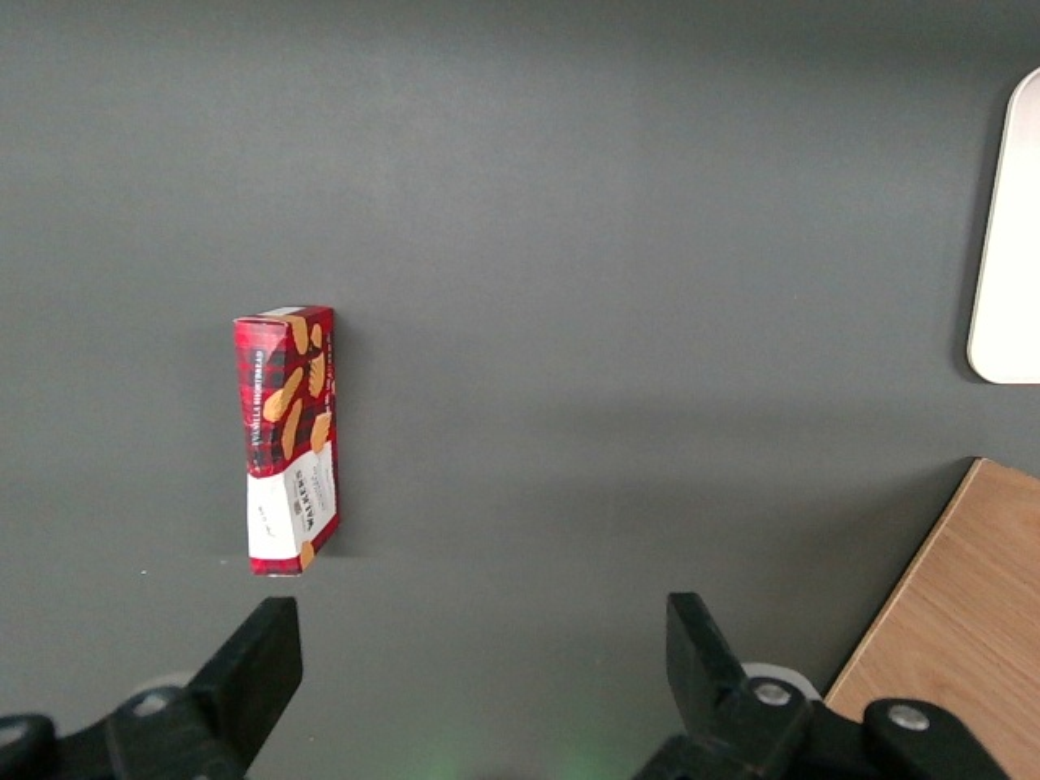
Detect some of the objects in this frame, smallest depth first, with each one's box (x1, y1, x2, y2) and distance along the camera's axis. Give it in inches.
1. red shortbread cookie box: [234, 306, 340, 575]; 17.8 in
2. brown wooden board: [826, 458, 1040, 778]; 20.4 in

